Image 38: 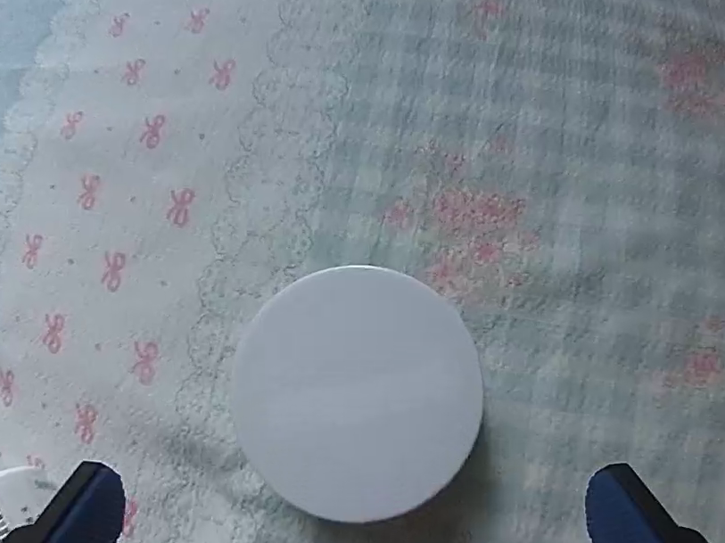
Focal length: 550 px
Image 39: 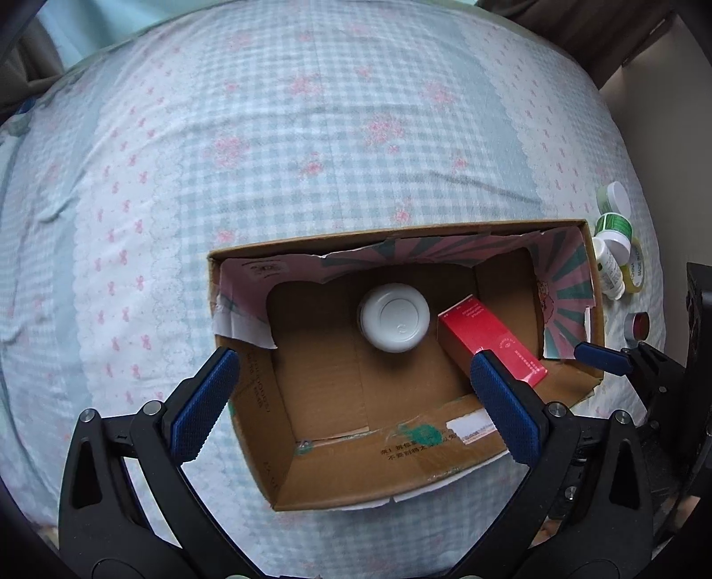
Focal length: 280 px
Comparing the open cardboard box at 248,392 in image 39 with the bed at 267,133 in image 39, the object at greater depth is the bed.
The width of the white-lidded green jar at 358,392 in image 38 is three inches.
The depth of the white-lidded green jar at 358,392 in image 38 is five inches.
